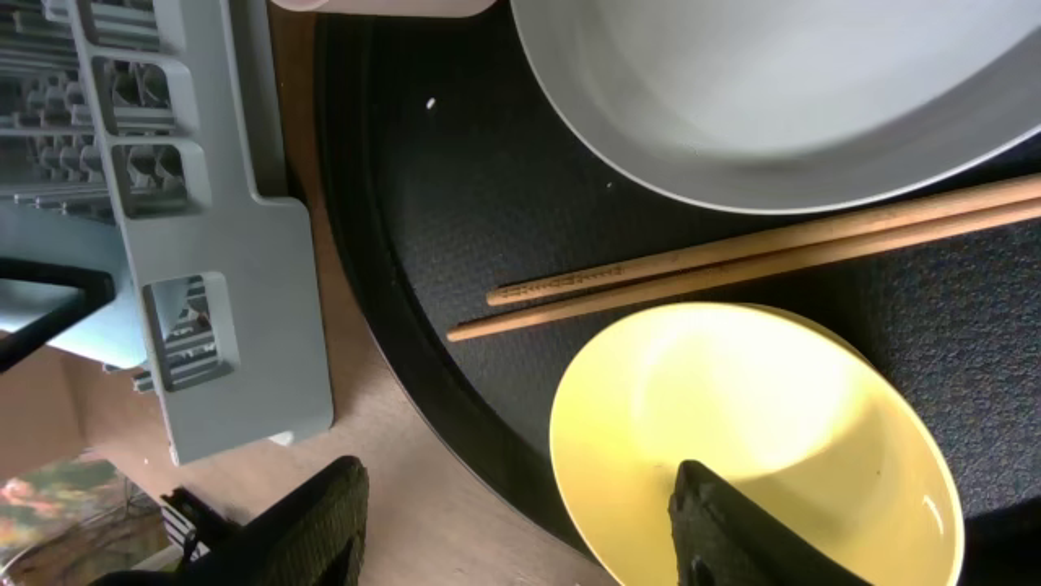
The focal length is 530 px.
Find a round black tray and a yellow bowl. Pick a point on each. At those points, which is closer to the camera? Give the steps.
Round black tray: at (407, 244), depth ≈ 28.7 cm
Yellow bowl: at (765, 432), depth ≈ 19.4 cm
Comparison: 19.4 < 28.7
Closer to the camera: yellow bowl
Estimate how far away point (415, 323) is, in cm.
29.7
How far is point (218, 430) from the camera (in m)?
0.311
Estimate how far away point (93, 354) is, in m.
0.300
